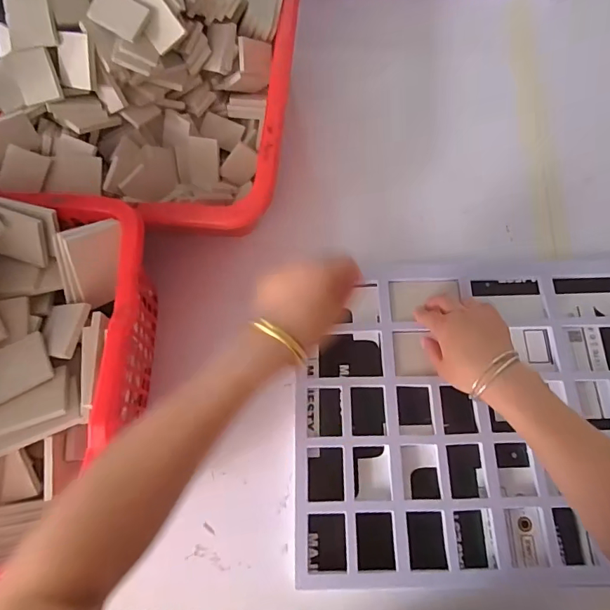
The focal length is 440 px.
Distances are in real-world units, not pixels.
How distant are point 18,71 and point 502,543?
707mm

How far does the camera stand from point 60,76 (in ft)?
1.580

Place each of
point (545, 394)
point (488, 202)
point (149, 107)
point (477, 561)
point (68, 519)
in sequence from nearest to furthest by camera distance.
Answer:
point (68, 519) < point (545, 394) < point (477, 561) < point (149, 107) < point (488, 202)

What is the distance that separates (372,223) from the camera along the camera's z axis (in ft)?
2.011

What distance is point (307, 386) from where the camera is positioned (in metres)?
0.525

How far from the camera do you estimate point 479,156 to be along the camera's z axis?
23.57 inches

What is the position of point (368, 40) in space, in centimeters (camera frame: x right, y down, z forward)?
(10.2, -41.5, 65.7)

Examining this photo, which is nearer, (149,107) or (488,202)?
(149,107)

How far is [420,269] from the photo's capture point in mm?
570

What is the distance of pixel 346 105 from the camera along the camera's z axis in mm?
661

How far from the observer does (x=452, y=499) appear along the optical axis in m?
0.471

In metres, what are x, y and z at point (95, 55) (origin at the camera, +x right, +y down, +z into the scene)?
(-0.218, -0.264, 0.466)

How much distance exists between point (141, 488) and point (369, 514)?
0.267 m

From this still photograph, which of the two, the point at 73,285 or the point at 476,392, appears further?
the point at 73,285

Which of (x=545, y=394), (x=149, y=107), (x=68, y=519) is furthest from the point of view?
(x=149, y=107)

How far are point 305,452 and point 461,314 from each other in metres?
0.229

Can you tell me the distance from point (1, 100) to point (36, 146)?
0.196 feet

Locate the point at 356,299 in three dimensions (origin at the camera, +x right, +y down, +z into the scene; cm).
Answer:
(6.9, -0.9, 55.6)

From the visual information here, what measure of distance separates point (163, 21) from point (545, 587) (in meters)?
0.711

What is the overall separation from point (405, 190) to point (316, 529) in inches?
17.91

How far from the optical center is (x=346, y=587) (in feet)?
1.490

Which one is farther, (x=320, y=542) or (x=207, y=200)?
(x=207, y=200)

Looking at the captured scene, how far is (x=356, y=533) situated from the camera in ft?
1.542
